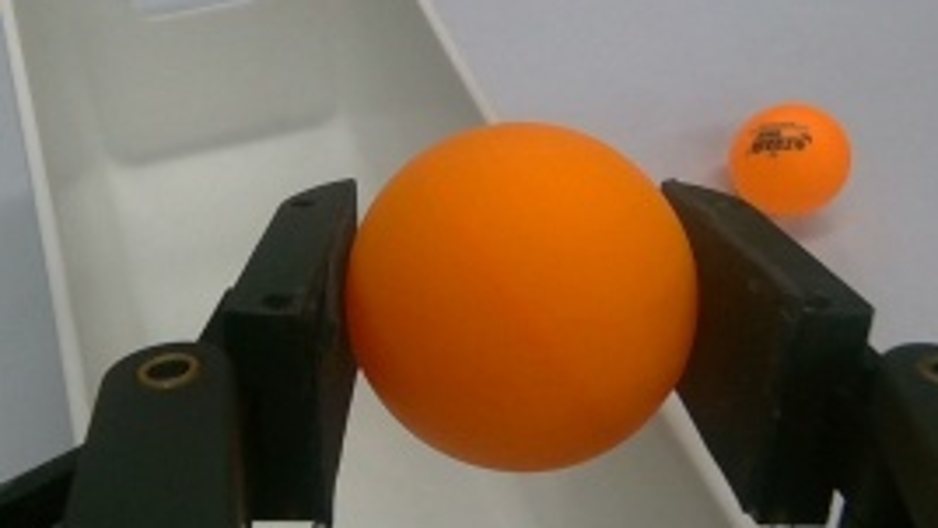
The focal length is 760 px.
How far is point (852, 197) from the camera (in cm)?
29.2
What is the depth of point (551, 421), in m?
0.082
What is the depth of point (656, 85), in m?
0.320
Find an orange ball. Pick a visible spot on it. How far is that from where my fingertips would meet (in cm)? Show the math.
Where the fingertips would meet: pixel (498, 248), depth ~ 11.2 cm
Orange ball: pixel (519, 264), depth ~ 8.0 cm
Forward = object depth - fingertip depth = 8.0 - 11.2 = -3.2 cm
Right of the fingertips ~ -0.1 cm
Down from the fingertips ~ 0.1 cm
Straight-line distance = sqrt(forward**2 + right**2 + down**2) = sqrt((-3.2)**2 + (-0.1)**2 + 0.1**2) = 3.2 cm
